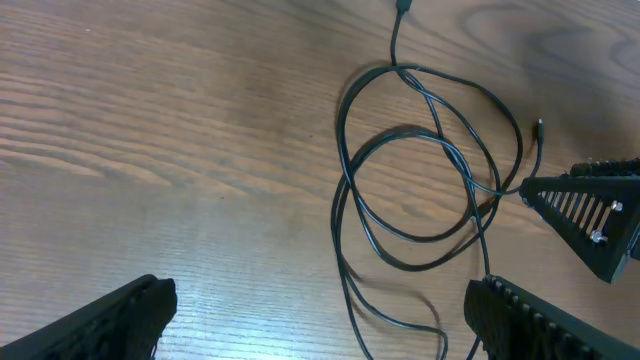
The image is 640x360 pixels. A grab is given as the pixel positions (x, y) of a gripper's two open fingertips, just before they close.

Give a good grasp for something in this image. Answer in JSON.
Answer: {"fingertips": [[346, 303], [366, 285]]}

